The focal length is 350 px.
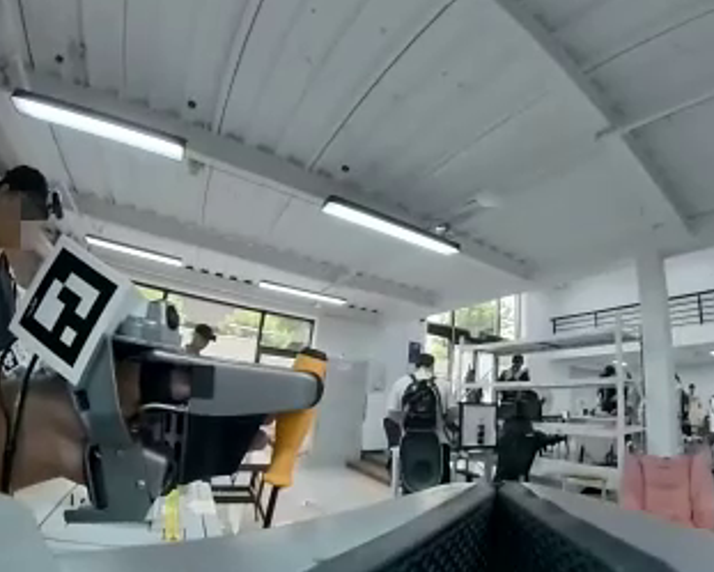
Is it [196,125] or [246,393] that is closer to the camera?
[246,393]

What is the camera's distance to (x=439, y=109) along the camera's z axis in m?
2.01

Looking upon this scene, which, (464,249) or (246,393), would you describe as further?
(464,249)

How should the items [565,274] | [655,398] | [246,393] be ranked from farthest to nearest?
[565,274] > [655,398] > [246,393]

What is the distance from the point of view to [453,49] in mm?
1589

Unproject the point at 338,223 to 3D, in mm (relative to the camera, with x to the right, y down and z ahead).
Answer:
(-203, -647, 3793)

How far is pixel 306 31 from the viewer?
171.1 cm

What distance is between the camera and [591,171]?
2.08 m

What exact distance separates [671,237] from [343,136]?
292.2cm

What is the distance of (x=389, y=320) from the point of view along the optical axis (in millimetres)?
6625

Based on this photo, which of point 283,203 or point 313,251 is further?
point 313,251

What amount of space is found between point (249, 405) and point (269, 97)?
2.45 m

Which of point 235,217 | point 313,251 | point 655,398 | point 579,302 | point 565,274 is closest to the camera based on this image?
point 655,398

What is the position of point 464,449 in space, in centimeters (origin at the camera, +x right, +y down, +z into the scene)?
(90.2, 150.0, 286.3)

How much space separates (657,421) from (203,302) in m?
6.78

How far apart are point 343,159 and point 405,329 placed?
4.44 m

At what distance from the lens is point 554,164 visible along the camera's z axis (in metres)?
2.15

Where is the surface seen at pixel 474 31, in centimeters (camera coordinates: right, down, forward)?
(46.3, -126.2, 144.7)

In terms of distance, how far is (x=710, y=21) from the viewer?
2.691ft

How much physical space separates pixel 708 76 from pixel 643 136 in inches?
23.14

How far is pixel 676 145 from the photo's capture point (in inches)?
60.83

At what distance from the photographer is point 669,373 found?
6.536 feet

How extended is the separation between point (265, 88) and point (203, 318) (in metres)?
4.99
